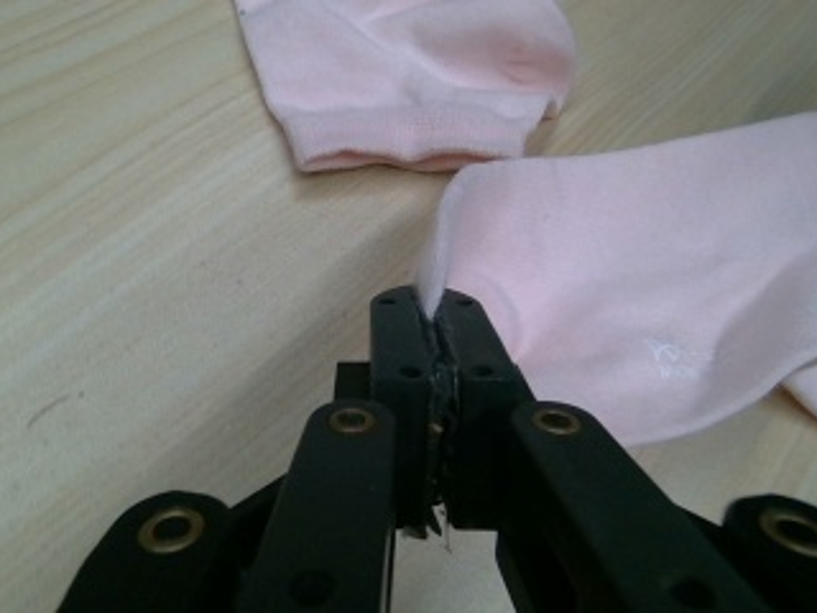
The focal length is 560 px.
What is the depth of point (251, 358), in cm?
13.2
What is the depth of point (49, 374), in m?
0.122
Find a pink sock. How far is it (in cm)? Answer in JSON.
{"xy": [412, 83], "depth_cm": 17.6}
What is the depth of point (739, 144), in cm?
15.3
